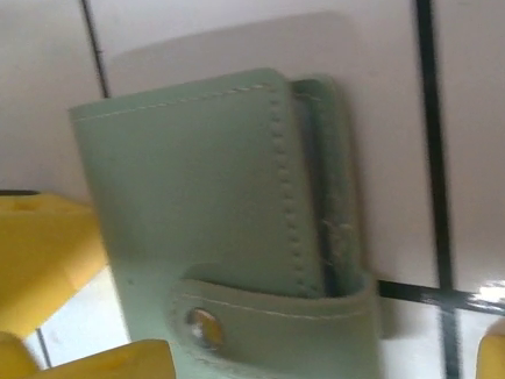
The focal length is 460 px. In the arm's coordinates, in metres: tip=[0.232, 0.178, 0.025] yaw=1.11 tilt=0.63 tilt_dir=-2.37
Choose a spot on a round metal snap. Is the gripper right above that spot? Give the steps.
Round metal snap: pixel (206, 330)
Spot straight below the gripper: (324, 360)
Error right in the picture ~ -0.024 m
Error up in the picture ~ 0.004 m
Picture right, in the arm's axes = (cos(yaw), sin(yaw)) = (cos(1.11), sin(1.11)) = (0.445, 0.896)
Picture up, in the arm's axes = (-sin(yaw), cos(yaw)) = (-0.896, 0.445)
Move = error right * picture right + error up * picture up = -0.024 * (0.445, 0.896) + 0.004 * (-0.896, 0.445) = (-0.014, -0.020) m
Goal = tip + move = (0.232, 0.178) + (-0.014, -0.020) = (0.218, 0.158) m
Length of the move = sqrt((-0.014)**2 + (-0.020)**2) = 0.024 m
Lined up (within 0.02 m)? 0.024 >= 0.02, so no
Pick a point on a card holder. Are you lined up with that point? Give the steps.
Card holder: pixel (219, 177)
Spot straight below the gripper: (324, 360)
Error right in the picture ~ -0.021 m
Error up in the picture ~ 0.036 m
Picture right, in the arm's axes = (cos(yaw), sin(yaw)) = (cos(1.11), sin(1.11)) = (0.445, 0.896)
Picture up, in the arm's axes = (-sin(yaw), cos(yaw)) = (-0.896, 0.445)
Move = error right * picture right + error up * picture up = -0.021 * (0.445, 0.896) + 0.036 * (-0.896, 0.445) = (-0.042, -0.003) m
Goal = tip + move = (0.232, 0.178) + (-0.042, -0.003) = (0.190, 0.175) m
Length of the move = sqrt((-0.042)**2 + (-0.003)**2) = 0.042 m
Lined up (within 0.02 m)? 0.042 >= 0.02, so no
